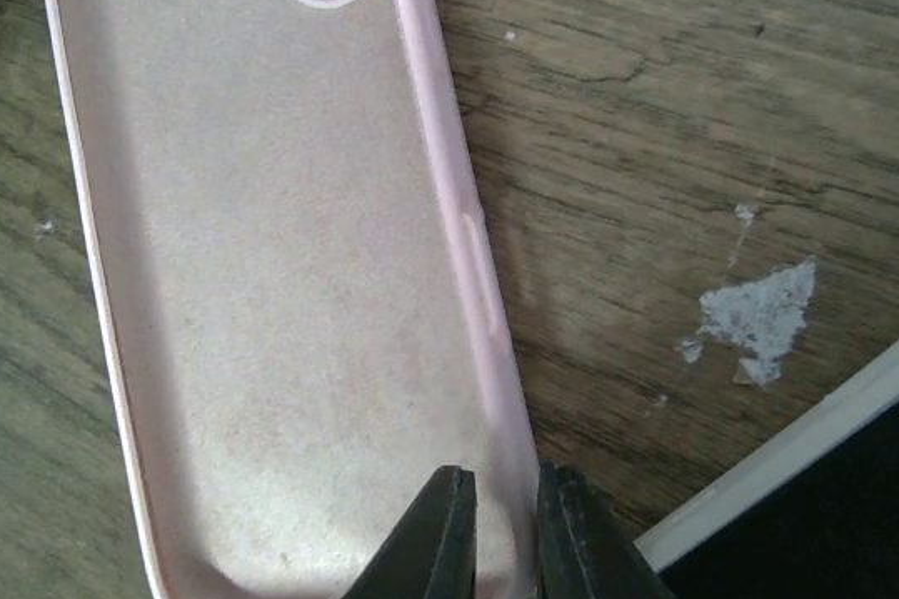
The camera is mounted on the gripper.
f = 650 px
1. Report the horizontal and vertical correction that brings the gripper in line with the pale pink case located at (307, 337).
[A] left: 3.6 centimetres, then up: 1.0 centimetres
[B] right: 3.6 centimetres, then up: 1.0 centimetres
A
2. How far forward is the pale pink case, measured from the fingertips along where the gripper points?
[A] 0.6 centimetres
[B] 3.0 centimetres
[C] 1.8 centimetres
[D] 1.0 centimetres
B
